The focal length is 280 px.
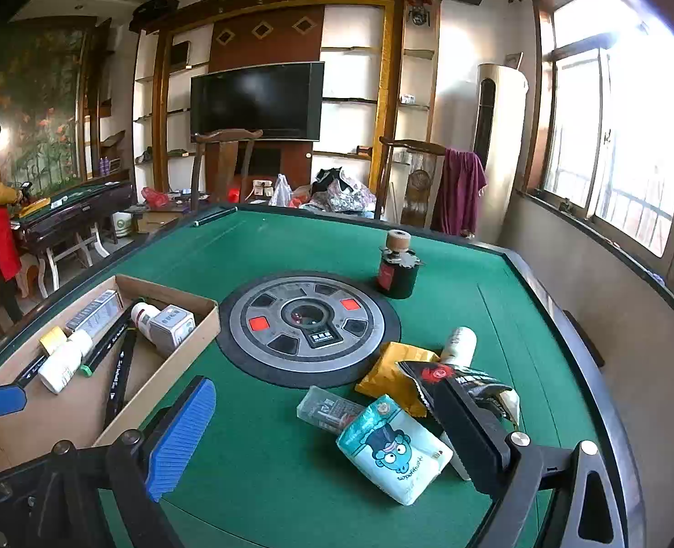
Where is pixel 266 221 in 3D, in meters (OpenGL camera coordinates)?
(-0.170, 0.131, -0.661)

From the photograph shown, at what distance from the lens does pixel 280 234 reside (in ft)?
1.933

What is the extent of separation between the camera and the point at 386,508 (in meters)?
0.147

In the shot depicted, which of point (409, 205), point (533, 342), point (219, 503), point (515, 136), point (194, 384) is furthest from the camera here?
point (515, 136)

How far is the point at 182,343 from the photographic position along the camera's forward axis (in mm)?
223

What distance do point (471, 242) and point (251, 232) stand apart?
0.543 meters

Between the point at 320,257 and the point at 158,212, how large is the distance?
2472 millimetres

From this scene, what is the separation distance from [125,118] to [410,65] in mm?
2992

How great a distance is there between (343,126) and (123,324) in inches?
87.18

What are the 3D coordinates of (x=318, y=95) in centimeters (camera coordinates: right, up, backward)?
(-12.2, 138.8, -185.5)

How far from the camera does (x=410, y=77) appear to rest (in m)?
1.711

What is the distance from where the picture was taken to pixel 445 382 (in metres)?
0.097

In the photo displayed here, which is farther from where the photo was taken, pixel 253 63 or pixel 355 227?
pixel 253 63

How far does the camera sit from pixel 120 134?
2.238 meters

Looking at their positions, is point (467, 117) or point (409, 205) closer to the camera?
point (409, 205)

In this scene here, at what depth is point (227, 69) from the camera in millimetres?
1803

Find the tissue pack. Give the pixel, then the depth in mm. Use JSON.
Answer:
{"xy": [392, 449], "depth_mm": 169}

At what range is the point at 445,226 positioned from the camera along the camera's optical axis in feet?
3.961
